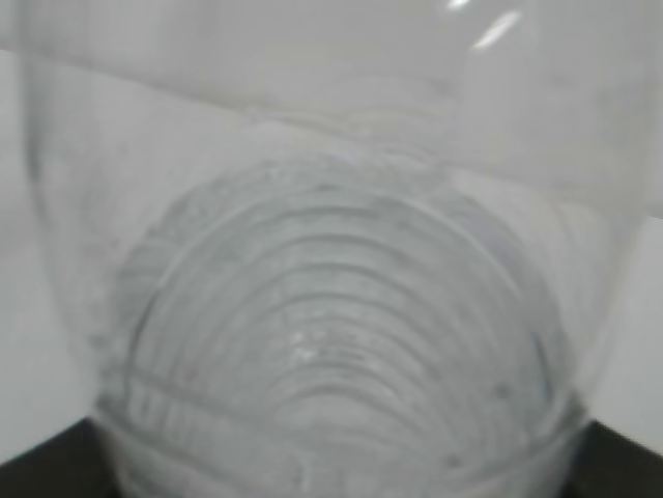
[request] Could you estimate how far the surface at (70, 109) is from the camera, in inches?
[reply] Roughly 19.0 in.
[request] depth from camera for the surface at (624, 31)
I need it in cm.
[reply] Roughly 34.0 cm from the viewpoint.
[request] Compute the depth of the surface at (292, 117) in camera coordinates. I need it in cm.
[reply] It's roughly 48.1 cm from the lens.
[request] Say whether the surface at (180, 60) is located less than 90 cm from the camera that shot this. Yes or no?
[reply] yes
